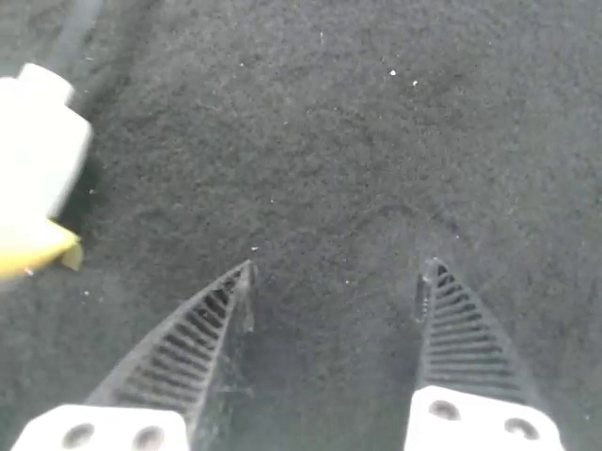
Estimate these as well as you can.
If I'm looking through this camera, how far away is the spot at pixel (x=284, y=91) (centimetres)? 14.8 centimetres
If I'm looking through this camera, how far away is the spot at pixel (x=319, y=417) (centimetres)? 13.7 centimetres
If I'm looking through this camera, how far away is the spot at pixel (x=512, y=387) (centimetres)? 9.4 centimetres
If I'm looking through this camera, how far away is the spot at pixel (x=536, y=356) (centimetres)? 14.5 centimetres
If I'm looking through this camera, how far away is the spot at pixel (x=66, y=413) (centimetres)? 7.3 centimetres
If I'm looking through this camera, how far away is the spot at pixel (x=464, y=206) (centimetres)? 14.9 centimetres
